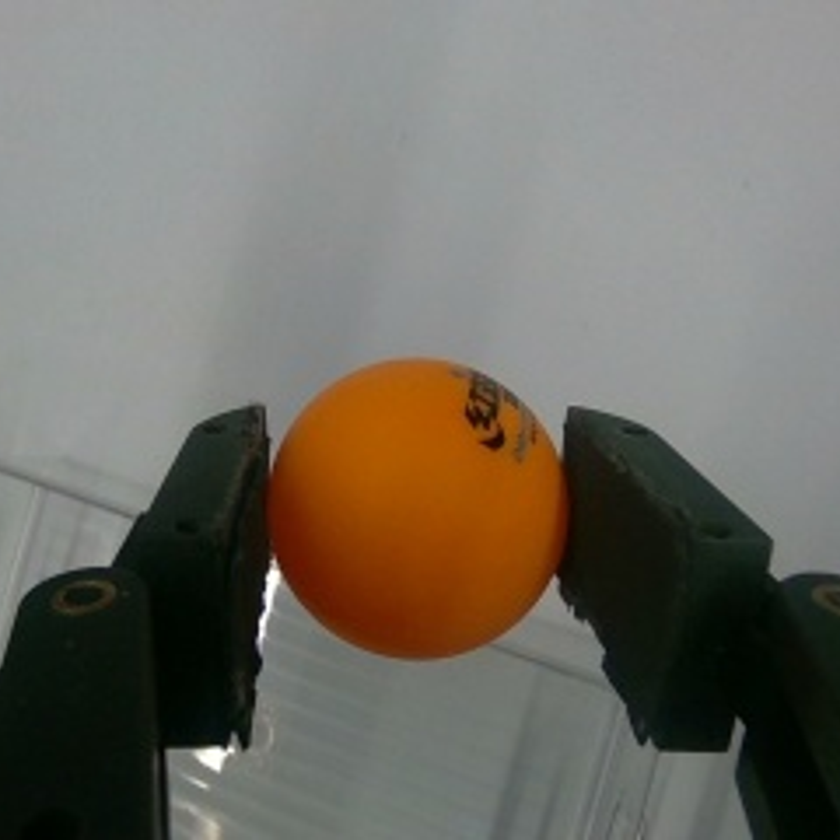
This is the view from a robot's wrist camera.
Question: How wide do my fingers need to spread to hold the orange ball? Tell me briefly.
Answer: 3.4 centimeters

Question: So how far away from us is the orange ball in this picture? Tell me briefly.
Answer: Looks like 7.9 centimeters.

